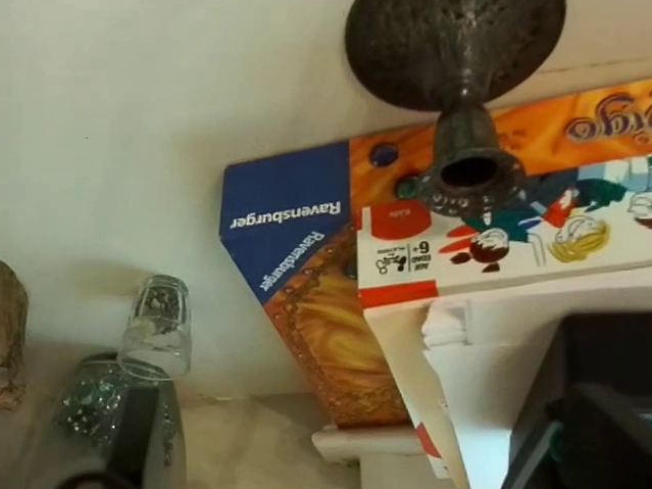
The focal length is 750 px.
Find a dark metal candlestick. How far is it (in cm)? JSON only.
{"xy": [459, 11], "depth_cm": 30.9}
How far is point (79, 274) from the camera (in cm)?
53.1
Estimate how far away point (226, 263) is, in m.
0.505
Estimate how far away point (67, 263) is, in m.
0.519
